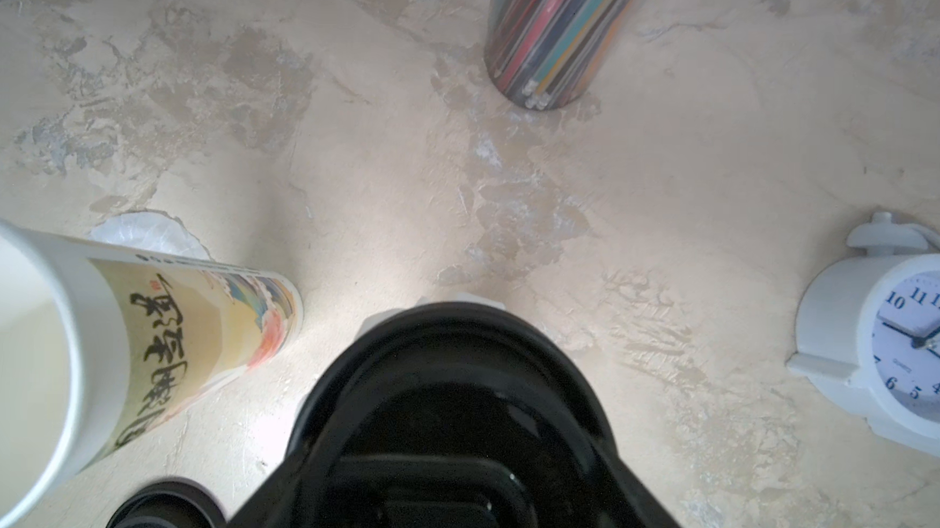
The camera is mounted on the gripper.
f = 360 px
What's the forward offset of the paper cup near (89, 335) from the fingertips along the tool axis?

21 millimeters

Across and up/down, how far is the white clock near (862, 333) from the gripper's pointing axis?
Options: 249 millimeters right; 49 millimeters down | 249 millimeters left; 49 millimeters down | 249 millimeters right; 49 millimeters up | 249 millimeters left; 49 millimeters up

249 millimeters right; 49 millimeters down

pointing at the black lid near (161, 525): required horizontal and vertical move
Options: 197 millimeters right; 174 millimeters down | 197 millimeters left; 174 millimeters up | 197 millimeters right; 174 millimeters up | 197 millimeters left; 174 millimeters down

197 millimeters left; 174 millimeters down

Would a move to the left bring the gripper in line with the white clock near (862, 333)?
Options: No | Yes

No

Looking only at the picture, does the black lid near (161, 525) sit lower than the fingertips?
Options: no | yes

yes

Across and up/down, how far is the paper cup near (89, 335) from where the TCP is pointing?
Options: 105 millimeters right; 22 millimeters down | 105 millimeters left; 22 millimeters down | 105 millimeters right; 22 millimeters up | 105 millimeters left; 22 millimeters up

105 millimeters left; 22 millimeters up

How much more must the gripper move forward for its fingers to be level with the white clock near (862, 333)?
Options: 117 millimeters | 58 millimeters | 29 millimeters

117 millimeters

